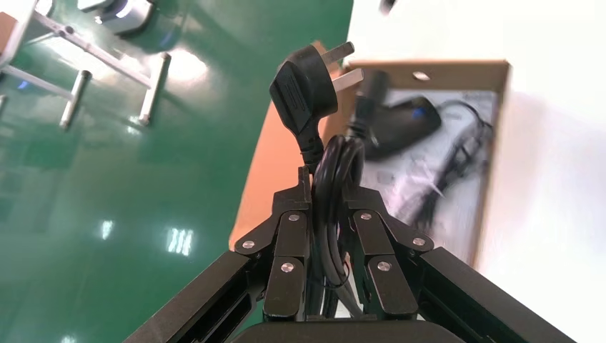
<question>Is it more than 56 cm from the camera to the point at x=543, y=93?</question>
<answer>No</answer>
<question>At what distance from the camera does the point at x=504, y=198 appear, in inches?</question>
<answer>The point at x=504, y=198 sits about 14 in away.</answer>
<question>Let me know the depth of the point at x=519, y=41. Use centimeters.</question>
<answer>Around 38 cm.</answer>
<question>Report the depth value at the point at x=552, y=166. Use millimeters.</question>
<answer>That's 337 mm.</answer>
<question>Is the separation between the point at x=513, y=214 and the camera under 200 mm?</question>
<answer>No</answer>
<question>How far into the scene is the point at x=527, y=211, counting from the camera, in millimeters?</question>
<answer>It's 338 mm away.</answer>
